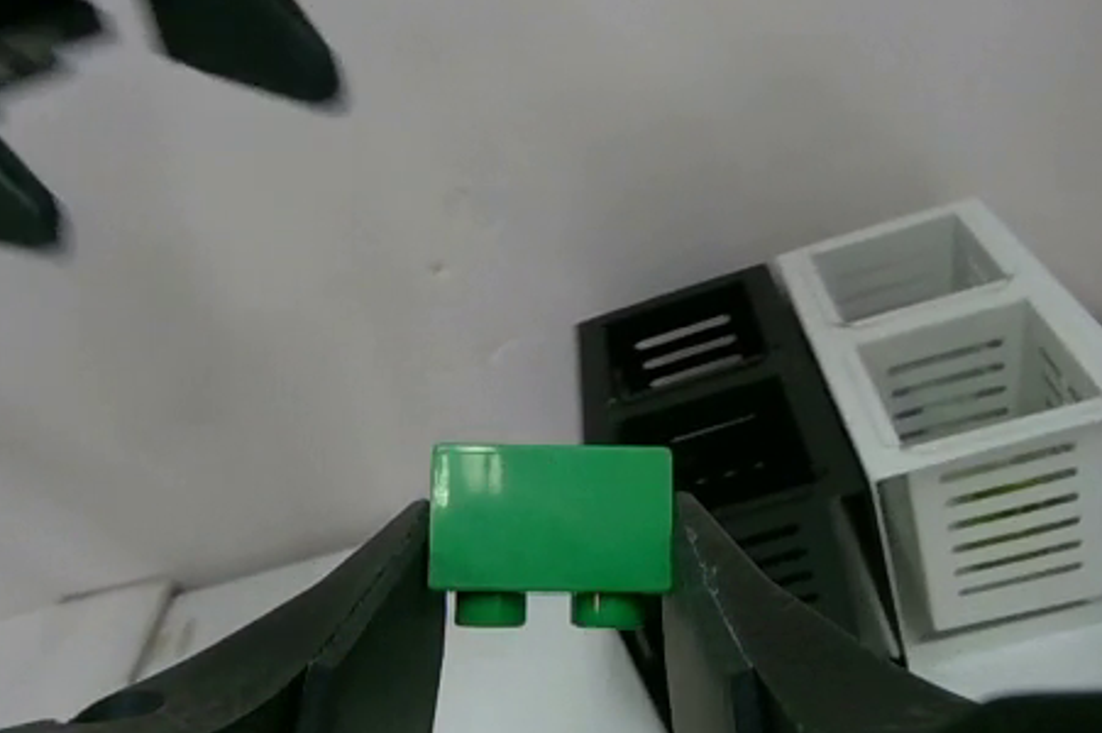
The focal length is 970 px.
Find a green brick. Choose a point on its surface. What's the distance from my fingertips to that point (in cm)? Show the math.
Where the fingertips would meet: pixel (557, 518), depth ≈ 14.9 cm
Green brick: pixel (551, 519), depth ≈ 12.6 cm
Forward = object depth − fingertip depth = 12.6 − 14.9 = -2.3 cm
Right of the fingertips ≈ 0.0 cm
Down from the fingertips ≈ -0.3 cm
Distance = √(forward² + right² + down²) = √((-2.3)² + 0.0² + (-0.3)²) = 2.3 cm
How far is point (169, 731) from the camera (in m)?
0.07
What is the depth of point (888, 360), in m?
0.42
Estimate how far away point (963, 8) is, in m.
0.47
